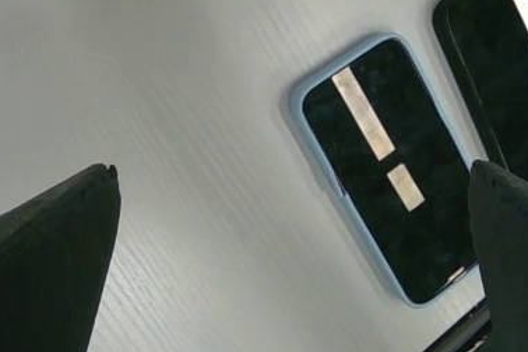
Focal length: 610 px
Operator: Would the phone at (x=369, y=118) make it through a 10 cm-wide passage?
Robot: Yes.
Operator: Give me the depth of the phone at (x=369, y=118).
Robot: Approximately 32.3 cm.
